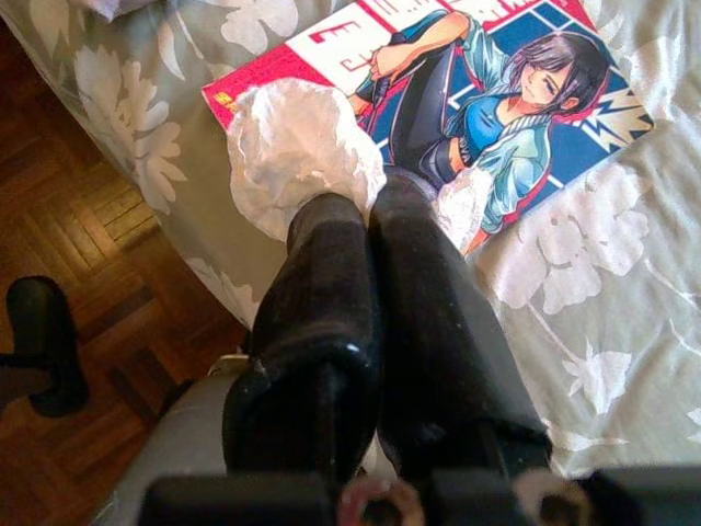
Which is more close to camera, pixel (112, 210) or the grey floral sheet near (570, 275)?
The grey floral sheet near (570, 275)

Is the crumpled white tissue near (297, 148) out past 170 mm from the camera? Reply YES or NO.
NO

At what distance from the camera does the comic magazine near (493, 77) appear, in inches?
9 in

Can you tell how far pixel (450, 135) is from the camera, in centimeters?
22 cm

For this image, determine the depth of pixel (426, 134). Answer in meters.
0.22 m

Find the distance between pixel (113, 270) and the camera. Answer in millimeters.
657 mm

